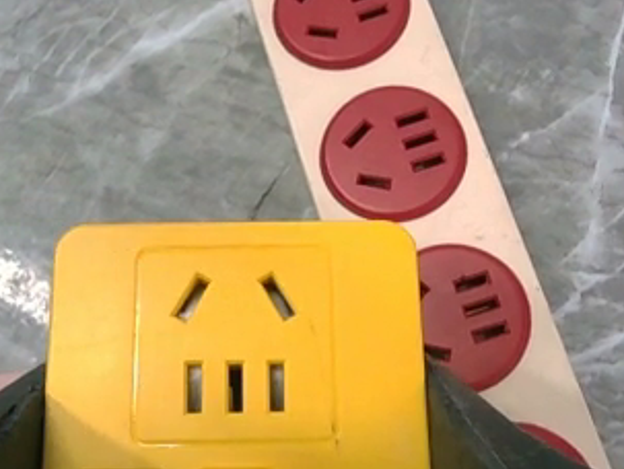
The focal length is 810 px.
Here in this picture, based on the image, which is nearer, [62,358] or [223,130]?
[62,358]

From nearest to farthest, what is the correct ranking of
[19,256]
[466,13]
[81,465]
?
[81,465]
[19,256]
[466,13]

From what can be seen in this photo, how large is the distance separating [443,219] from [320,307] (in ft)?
0.26

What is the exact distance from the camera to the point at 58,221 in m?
0.23

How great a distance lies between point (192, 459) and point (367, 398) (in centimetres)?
2.8

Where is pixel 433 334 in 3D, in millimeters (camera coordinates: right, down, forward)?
(27, 23, 185)

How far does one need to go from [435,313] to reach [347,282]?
0.07m

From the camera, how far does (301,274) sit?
0.12 meters

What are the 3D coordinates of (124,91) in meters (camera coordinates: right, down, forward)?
(-0.055, -0.042, 0.238)

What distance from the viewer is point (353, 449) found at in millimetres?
119

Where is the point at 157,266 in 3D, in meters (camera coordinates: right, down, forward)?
(-0.024, 0.005, 0.123)

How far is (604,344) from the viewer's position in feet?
0.72

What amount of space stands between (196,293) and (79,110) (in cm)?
13.0

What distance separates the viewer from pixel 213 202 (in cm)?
22.8

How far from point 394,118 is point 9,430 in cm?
12.5

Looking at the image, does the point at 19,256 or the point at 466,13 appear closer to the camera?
the point at 19,256

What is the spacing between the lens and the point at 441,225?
7.67 inches

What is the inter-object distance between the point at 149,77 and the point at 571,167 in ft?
0.41

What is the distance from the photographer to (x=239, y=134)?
0.23 metres

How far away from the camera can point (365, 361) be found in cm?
12.3

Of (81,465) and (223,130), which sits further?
(223,130)

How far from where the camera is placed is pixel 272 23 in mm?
214

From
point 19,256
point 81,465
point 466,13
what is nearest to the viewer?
point 81,465
